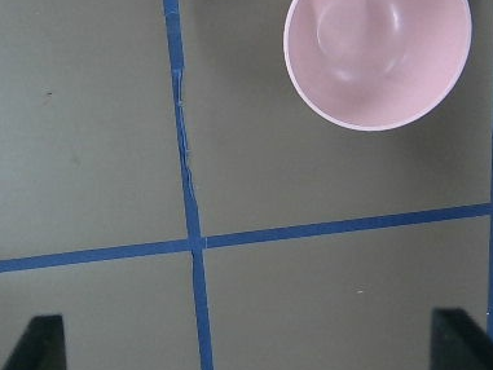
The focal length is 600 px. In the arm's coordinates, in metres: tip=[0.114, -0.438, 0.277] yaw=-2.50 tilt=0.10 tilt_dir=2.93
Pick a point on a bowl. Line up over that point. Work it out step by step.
Bowl: at (379, 35)
Where the gripper would land: (193, 121)
Error right in the image ≈ 0.132 m
Error up in the image ≈ 0.058 m
Image right, in the arm's axes = (cos(yaw), sin(yaw)) = (cos(-2.50), sin(-2.50)) = (-0.801, -0.598)
Image up, in the arm's axes = (-sin(yaw), cos(yaw)) = (0.598, -0.801)
Move = error right × image right + error up × image up = 0.132 × (-0.801, -0.598) + 0.058 × (0.598, -0.801) = (-0.071, -0.125) m
Goal = tip + move = (0.114, -0.438) + (-0.071, -0.125) = (0.043, -0.563) m
Distance to move = √((-0.071)² + (-0.125)²) = 0.144 m
Lined up before moving (within 0.02 m)? 0.144 ≥ 0.02, so no
